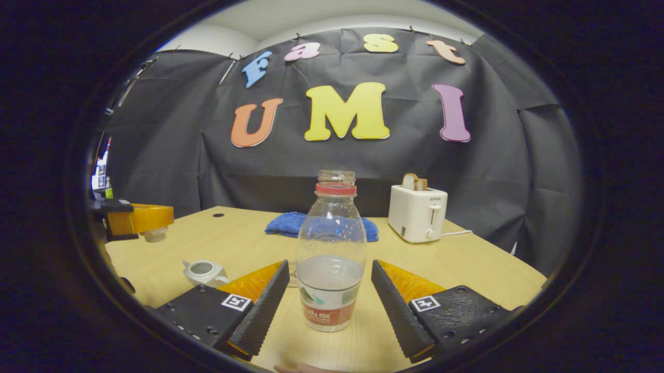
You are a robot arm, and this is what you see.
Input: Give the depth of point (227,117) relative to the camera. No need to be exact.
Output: 89 cm from the camera.
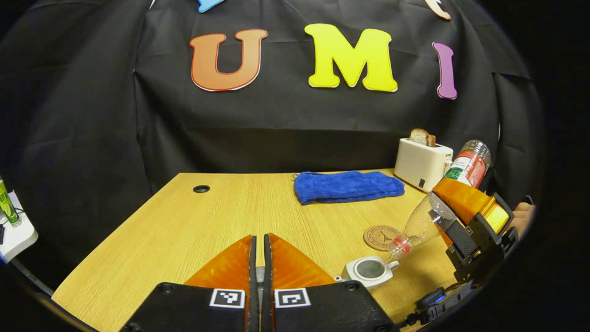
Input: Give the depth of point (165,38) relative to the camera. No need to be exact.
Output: 51 cm from the camera.
